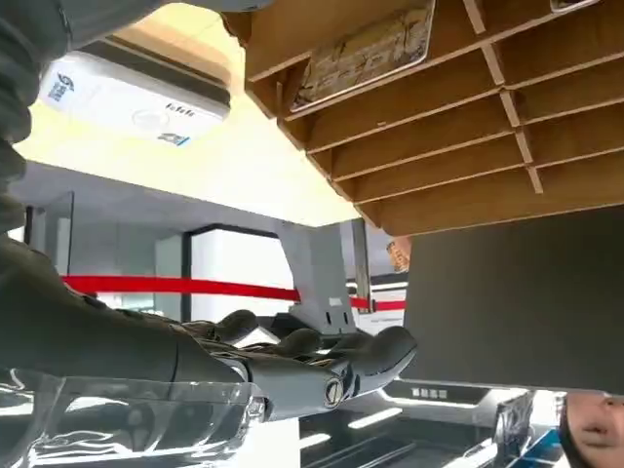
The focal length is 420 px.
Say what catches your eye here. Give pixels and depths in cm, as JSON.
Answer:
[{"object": "card", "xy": [365, 53], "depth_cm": 15.9}]

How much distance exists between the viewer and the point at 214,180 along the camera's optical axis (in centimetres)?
56.9

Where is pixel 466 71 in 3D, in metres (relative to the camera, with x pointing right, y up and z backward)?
(0.071, 0.074, -0.193)

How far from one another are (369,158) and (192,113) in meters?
0.17

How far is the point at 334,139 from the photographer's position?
229 millimetres

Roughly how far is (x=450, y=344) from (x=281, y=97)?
8.21 inches

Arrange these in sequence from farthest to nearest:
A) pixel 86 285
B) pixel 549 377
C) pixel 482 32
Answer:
pixel 86 285
pixel 549 377
pixel 482 32

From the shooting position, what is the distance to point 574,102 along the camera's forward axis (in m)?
0.18

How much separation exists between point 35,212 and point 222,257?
4.640 feet

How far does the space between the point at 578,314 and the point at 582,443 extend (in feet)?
2.09

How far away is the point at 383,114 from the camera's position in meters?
0.21

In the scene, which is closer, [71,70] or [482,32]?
[482,32]

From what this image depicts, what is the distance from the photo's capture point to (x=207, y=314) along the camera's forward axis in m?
3.84

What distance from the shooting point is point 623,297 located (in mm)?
256

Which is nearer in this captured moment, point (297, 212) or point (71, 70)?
point (71, 70)

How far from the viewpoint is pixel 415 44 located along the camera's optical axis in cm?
14.3

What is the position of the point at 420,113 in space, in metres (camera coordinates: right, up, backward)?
(0.052, 0.058, -0.202)

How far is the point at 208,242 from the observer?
12.194 feet
